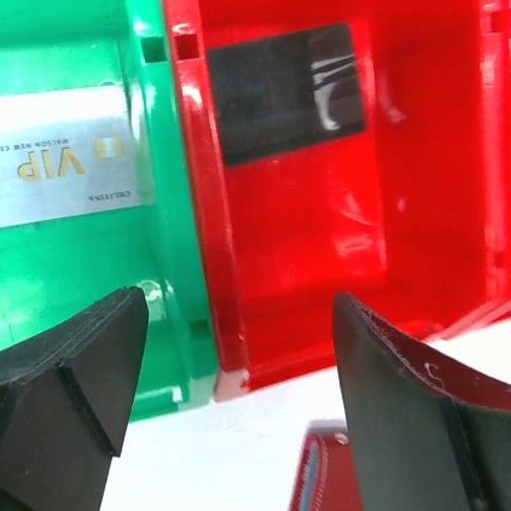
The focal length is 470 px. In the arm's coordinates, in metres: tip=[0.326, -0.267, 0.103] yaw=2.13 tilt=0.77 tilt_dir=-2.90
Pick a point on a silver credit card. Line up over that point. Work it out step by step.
Silver credit card: at (15, 160)
Spot straight below the gripper: (229, 288)
Error right in the image ≈ -0.078 m
Error up in the image ≈ 0.044 m
Image right, in the arm's axes = (cos(yaw), sin(yaw)) = (cos(2.13), sin(2.13)) = (-0.531, 0.848)
Image up, in the arm's axes = (-sin(yaw), cos(yaw)) = (-0.848, -0.531)
Move = error right * image right + error up * image up = -0.078 * (-0.531, 0.848) + 0.044 * (-0.848, -0.531) = (0.004, -0.090) m
Goal = tip + move = (0.326, -0.267) + (0.004, -0.090) = (0.330, -0.357) m
Length of the move = sqrt(0.004^2 + (-0.090)^2) = 0.090 m
Lined up already (within 0.02 m)? 0.090 >= 0.02, so no
